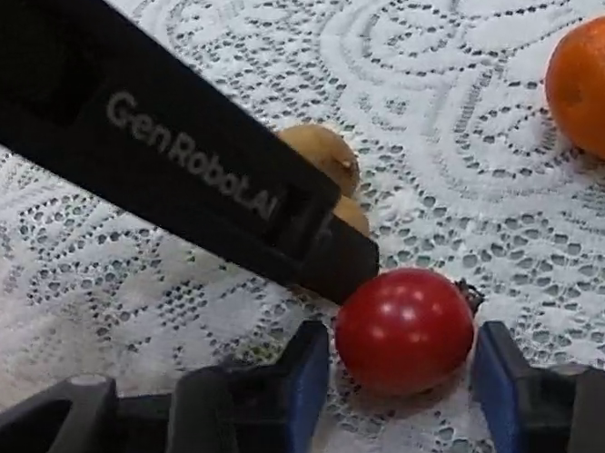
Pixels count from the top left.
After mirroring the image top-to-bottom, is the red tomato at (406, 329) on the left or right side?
Right
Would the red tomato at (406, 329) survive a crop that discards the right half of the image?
No
